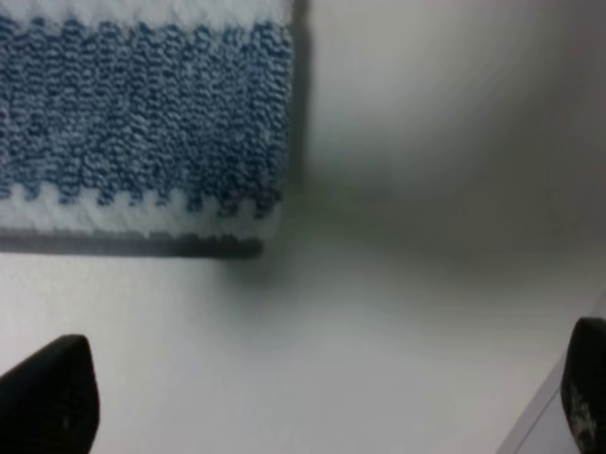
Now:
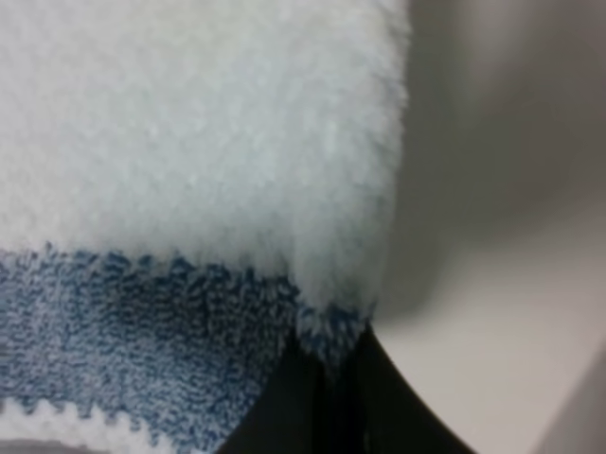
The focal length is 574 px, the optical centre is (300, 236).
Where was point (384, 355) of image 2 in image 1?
on the gripper
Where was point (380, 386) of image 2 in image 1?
on the gripper
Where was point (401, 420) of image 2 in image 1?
on the gripper
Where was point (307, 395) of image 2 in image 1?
on the gripper
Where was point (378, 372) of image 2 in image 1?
on the gripper
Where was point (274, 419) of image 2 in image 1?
on the gripper
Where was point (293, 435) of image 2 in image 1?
on the gripper
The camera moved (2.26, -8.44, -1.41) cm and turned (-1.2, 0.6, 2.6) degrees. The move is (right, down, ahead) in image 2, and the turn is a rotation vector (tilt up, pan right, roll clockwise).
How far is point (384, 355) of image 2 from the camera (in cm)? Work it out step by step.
In image 1: it moves with the camera, so can't triangulate
Depth ≈ 10.7 cm
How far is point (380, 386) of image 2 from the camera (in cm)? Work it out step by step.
In image 1: it moves with the camera, so can't triangulate
Depth ≈ 9.6 cm
